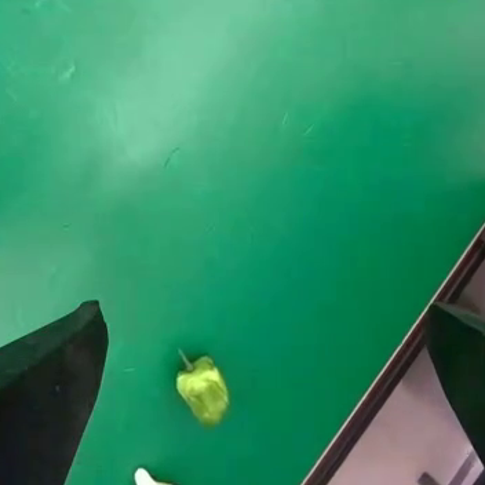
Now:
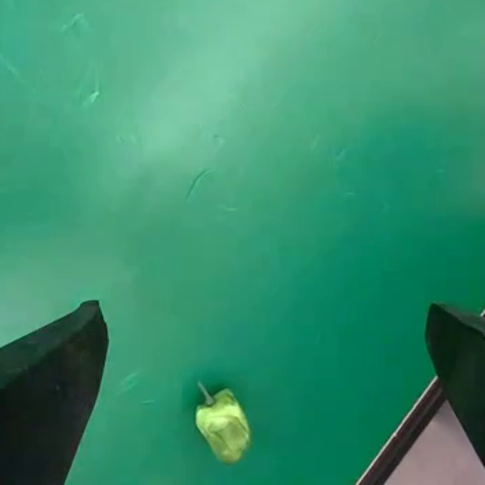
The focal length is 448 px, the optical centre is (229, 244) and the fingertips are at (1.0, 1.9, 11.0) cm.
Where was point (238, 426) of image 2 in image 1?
[217, 390]
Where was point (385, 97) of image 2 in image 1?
[351, 75]
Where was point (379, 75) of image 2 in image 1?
[346, 54]
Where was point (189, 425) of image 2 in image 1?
[170, 389]
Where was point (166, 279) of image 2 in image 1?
[144, 255]
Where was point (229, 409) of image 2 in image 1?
[208, 374]
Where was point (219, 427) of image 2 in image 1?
[199, 391]
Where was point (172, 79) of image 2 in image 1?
[147, 57]
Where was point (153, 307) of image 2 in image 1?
[132, 282]
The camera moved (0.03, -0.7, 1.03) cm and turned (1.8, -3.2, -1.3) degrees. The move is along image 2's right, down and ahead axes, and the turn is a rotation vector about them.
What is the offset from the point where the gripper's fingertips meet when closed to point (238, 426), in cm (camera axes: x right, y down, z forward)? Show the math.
In image 1: (217, 390)
Lens distortion: small
Without the rotation = (217, 390) rotated by (-1.8, 3.2, 1.3) degrees = (239, 406)
Disparity in y = 406 - 426 = -20 px
Pixels from centre = 406 - 244 = 162 px
Depth = (focal length · move down - pixels from centre · move ahead) / disparity = (448 · (-0.7) - 162 · 1.03) / (-20) = (-313.6 - 166.86) / (-20) = -480.46 / (-20) = 24.0 cm
Right of the camera = (x - centre x) · depth / focal length = (238 - 229) · 24.0 / 448 = 0.5 cm
Down from the camera = (y - centre y) · depth / focal length = (426 - 244) · 24.0 / 448 = 9.8 cm
From the fingertips = (right, down, depth) - fingertips = (0.5, 9.8, 24.0) - (1.0, 1.9, 11.0) = (-0.5, 7.9, 13.0) cm
Between the fingers? no
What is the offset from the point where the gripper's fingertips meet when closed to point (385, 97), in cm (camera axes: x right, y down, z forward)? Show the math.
In image 1: (351, 75)
Lens distortion: small
Without the rotation = (351, 75) rotated by (-1.8, 3.2, 1.3) degrees = (380, 91)
Disparity in y = 91 - 97 = -6 px, too small to triangulate
Depth by eye ≈ 25.9 cm
Right of the camera = (x - centre x) · depth / focal length = (385 - 229) · 25.9 / 448 = 9.0 cm
Down from the camera = (y - centre y) · depth / focal length = (97 - 244) · 25.9 / 448 = -8.5 cm
From the fingertips = (right, down, depth) - fingertips = (9.0, -8.5, 25.9) - (1.0, 1.9, 11.0) = (8.0, -10.4, 14.9) cm
Between the fingers? no
